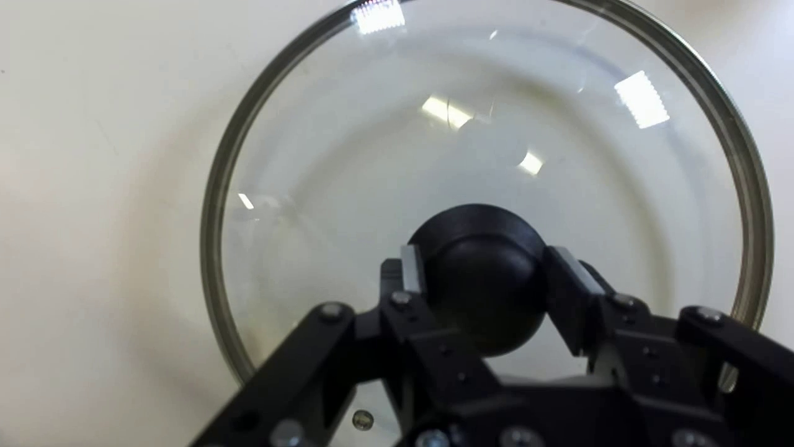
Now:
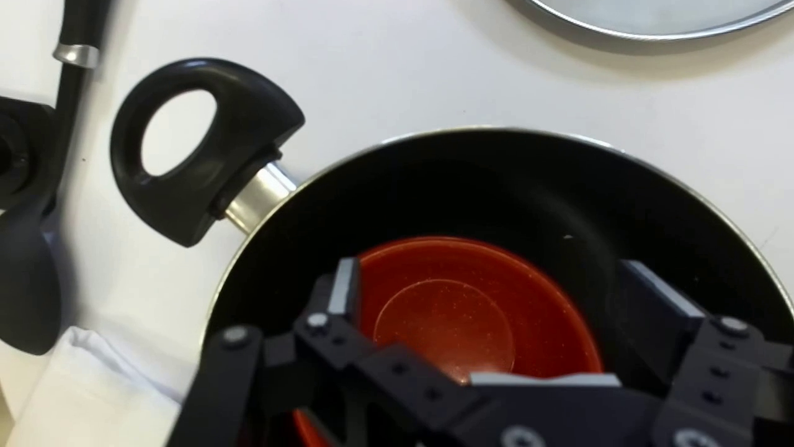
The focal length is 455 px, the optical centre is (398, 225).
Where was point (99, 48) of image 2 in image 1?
out of view
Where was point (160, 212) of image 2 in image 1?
out of view
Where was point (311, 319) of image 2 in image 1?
on the gripper
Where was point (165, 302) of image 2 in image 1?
out of view
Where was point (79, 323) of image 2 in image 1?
out of view
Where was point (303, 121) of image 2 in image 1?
out of view
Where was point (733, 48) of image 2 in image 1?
out of view
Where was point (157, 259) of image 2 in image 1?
out of view
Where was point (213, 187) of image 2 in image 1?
out of view
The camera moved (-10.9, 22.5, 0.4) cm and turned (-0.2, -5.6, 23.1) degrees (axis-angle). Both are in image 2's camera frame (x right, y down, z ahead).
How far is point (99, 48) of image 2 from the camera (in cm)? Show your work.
In image 1: out of view, so can't triangulate
Estimated depth ~ 28.8 cm
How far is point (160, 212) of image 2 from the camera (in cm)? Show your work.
In image 1: out of view, so can't triangulate
Estimated depth ~ 18.5 cm
